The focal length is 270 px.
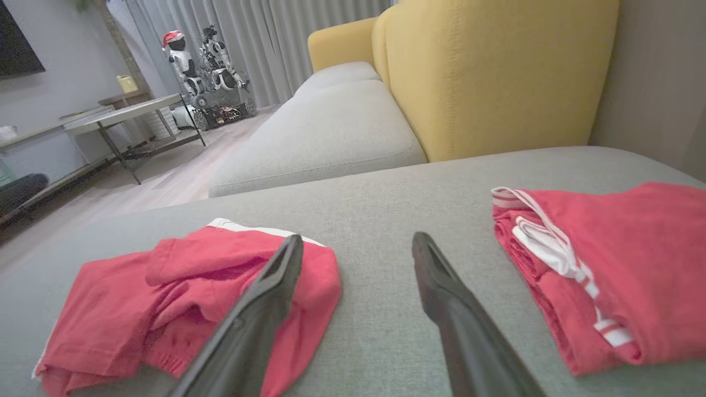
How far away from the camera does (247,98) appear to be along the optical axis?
10.569 feet

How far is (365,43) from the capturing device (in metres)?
2.462

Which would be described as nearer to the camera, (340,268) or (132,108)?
(340,268)

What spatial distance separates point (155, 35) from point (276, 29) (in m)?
1.517

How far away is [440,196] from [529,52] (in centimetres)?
32.4

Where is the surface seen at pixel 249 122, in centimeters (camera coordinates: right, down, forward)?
(-113.2, -107.4, 296.1)

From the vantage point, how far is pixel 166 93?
3536mm

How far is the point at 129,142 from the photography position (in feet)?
8.438

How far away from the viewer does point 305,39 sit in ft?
10.666

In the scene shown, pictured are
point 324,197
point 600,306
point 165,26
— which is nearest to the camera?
point 600,306

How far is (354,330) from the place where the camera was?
0.216 m

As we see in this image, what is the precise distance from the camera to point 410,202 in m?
0.347

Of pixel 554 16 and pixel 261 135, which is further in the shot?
pixel 261 135

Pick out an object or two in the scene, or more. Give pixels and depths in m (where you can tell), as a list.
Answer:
- garment (182, 292): 0.217 m
- side table (127, 110)
- yellow backrest (496, 71): 0.461 m

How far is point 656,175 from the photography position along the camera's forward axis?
1.064 feet

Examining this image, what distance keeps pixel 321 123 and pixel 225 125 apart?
8.934 feet

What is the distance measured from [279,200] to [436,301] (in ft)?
1.237

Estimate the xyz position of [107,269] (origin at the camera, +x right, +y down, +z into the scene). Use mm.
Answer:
(-240, 48, 257)
